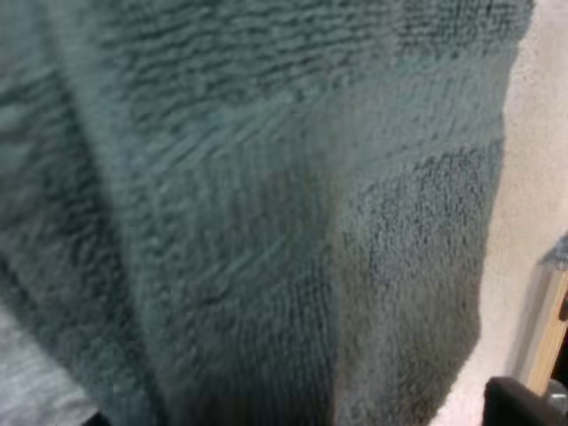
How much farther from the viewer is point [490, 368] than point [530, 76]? 12 centimetres
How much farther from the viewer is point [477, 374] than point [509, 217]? 5 centimetres
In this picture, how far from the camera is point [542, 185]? 28 centimetres
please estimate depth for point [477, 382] 32 centimetres
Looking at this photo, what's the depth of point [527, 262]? 31 centimetres
